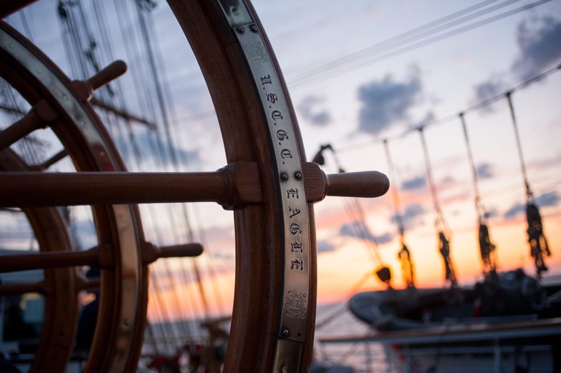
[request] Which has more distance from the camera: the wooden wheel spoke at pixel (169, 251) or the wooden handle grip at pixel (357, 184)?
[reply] The farther one is the wooden wheel spoke.
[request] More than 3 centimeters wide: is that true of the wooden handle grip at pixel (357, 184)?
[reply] yep
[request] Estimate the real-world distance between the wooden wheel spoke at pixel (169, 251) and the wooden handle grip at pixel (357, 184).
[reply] I'd say 88.3 centimeters.
